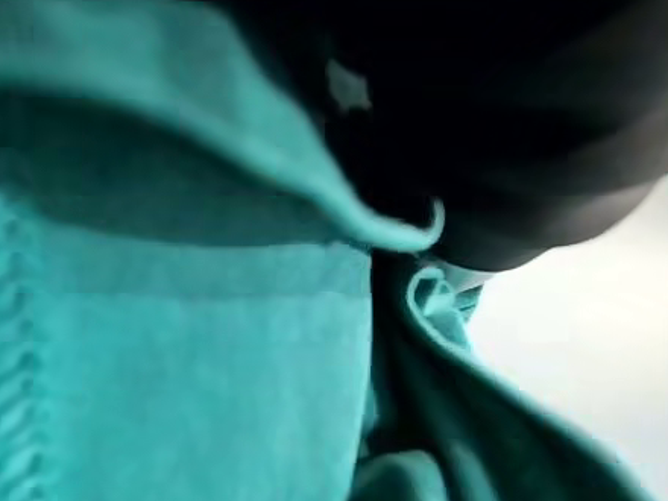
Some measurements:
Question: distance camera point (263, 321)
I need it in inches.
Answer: ~2.5 inches

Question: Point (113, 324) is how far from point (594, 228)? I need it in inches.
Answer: ~3.3 inches

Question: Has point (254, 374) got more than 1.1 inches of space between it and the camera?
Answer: Yep

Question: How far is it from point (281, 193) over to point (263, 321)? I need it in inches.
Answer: ~0.9 inches

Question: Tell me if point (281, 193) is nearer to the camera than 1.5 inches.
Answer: Nope

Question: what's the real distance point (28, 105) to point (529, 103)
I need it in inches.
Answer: ~2.3 inches

